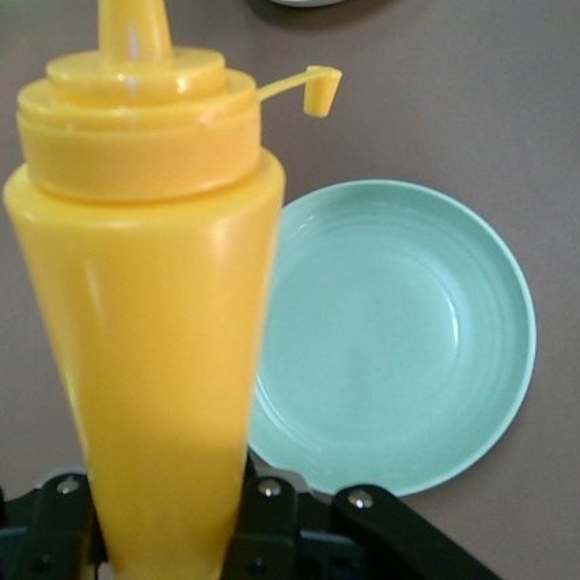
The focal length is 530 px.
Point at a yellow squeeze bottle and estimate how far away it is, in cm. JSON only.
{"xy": [146, 193], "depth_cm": 6.5}
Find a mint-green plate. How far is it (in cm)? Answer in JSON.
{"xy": [397, 363], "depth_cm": 32.6}
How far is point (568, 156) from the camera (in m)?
0.33
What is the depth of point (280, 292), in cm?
37.6
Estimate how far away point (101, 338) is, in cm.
7.2
